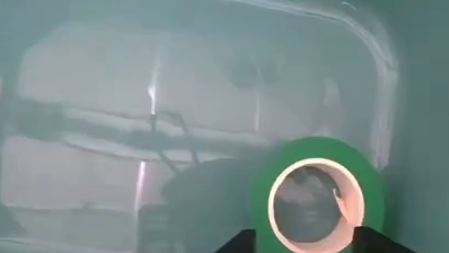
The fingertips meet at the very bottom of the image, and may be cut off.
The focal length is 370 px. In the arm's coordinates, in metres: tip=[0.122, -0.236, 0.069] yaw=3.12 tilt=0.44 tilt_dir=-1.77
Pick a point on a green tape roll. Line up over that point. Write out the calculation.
Green tape roll: pixel (318, 204)
Going straight down, the gripper lands at: (283, 230)
Gap right in the picture ≈ 0.020 m
Gap up in the picture ≈ 0.011 m
Picture right, in the arm's axes = (cos(yaw), sin(yaw)) = (cos(3.12), sin(3.12)) = (-1.000, 0.022)
Picture up, in the arm's axes = (-sin(yaw), cos(yaw)) = (-0.022, -1.000)
Move = gap right × picture right + gap up × picture up = 0.020 × (-1.000, 0.022) + 0.011 × (-0.022, -1.000) = (-0.020, -0.011) m
Target = tip + move = (0.122, -0.236) + (-0.020, -0.011) = (0.102, -0.247) m
Length of the move = √((-0.020)² + (-0.011)²) = 0.023 m
Lined up before the move (within 0.02 m)? 0.023 ≥ 0.02, so no
